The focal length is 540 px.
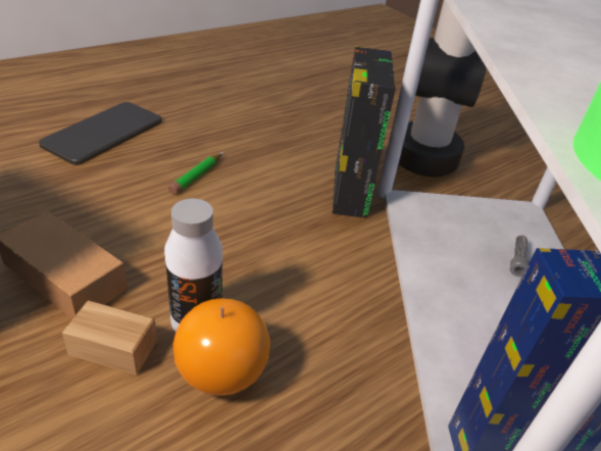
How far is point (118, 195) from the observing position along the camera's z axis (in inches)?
23.68

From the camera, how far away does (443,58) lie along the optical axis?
2.016 feet

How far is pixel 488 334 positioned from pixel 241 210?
285 mm

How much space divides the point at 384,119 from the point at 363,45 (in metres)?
0.541

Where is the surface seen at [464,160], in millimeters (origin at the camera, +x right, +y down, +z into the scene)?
(222, -88, 731)

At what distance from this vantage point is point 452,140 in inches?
27.52

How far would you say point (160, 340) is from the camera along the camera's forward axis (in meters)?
0.457

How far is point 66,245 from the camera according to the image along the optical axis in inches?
19.08

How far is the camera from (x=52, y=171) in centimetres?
62.3

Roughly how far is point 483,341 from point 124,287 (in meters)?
0.324

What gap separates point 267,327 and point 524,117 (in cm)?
28.1

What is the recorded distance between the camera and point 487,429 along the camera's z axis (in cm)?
34.6

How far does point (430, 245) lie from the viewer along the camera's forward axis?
0.575 metres

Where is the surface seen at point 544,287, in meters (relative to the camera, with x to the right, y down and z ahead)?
(0.129, 0.033, 0.285)

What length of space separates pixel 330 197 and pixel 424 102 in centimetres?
16.5

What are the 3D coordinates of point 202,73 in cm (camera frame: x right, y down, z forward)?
(-15.3, -23.7, 85.7)

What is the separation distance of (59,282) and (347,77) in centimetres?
60.5

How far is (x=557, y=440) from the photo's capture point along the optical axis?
229 millimetres
